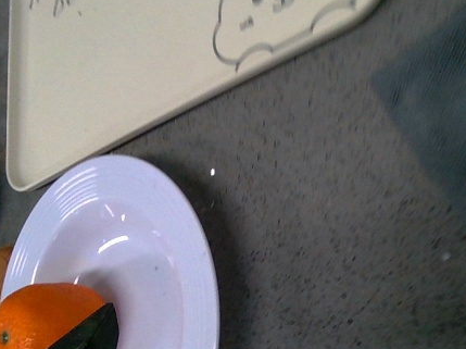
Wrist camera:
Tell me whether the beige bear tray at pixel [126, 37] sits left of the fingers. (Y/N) Y
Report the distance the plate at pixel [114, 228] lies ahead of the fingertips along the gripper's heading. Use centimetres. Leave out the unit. 19.3
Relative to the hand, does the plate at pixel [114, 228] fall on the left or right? left
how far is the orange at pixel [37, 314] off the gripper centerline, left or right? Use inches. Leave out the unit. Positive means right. -5.6
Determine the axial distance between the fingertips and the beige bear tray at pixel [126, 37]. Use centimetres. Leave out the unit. 31.5
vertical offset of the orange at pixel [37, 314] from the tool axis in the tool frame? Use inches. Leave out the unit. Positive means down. 4.6
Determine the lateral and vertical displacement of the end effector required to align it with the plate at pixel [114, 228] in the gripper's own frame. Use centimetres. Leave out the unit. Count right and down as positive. [-10.9, 9.6]
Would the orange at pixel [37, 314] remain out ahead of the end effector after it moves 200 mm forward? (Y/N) N
